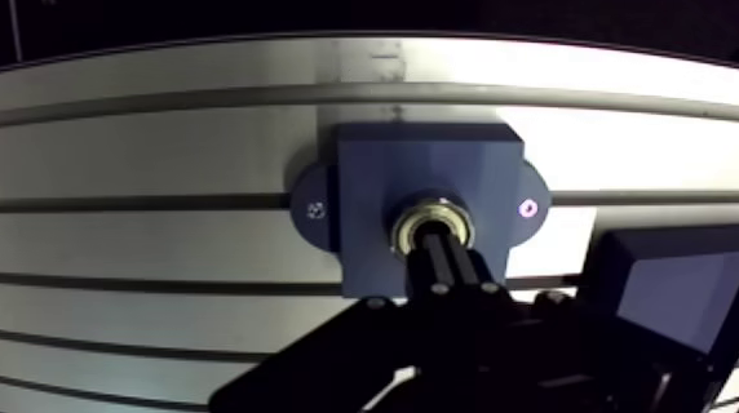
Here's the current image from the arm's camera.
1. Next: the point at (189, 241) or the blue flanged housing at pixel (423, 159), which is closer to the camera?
The blue flanged housing at pixel (423, 159)
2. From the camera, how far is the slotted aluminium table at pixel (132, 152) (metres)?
0.212 metres
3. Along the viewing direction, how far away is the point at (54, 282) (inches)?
9.8 inches
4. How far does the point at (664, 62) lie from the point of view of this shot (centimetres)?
19.9 centimetres
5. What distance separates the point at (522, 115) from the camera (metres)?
0.210 metres
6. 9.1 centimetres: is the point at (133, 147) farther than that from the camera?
Yes
